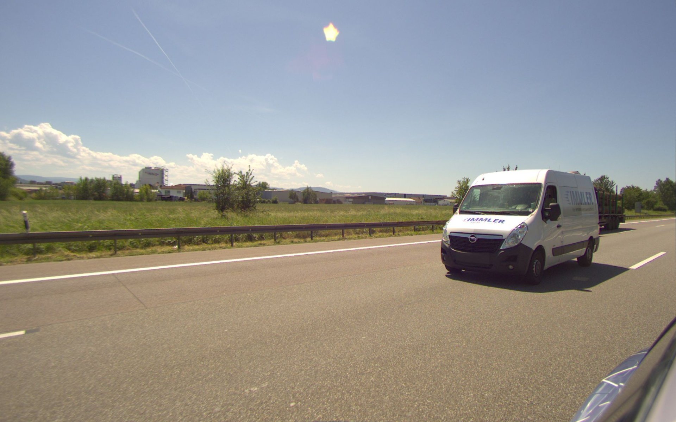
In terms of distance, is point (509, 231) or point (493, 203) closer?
point (509, 231)

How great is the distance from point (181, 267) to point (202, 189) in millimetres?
12218

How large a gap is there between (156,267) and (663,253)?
15.9 metres

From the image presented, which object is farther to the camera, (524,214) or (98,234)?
(98,234)

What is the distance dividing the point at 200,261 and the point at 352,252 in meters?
4.74

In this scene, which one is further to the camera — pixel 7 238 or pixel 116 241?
pixel 116 241

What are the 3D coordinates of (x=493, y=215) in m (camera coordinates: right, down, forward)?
(3.51, 0.18, 7.67)

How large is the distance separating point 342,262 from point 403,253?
297cm

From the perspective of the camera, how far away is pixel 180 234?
486 inches

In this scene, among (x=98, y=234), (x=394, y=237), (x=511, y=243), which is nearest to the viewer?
(x=511, y=243)

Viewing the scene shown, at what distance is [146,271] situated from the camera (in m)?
8.04

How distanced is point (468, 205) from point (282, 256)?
5491 mm

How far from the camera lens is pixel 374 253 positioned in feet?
38.0

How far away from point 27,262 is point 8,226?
13.0 ft

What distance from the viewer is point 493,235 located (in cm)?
718

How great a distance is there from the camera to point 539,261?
7107 mm

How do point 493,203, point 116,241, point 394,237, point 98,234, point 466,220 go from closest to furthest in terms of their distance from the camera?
point 466,220 < point 493,203 < point 98,234 < point 116,241 < point 394,237

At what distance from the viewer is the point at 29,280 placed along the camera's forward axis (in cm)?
747

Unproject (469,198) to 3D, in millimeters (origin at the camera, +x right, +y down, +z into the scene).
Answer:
(3445, -208, 8826)

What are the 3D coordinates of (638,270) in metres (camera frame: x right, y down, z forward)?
(7.34, 1.47, 8.42)

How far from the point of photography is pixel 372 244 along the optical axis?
14217mm

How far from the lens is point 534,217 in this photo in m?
7.14

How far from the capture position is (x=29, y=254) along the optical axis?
34.7 feet
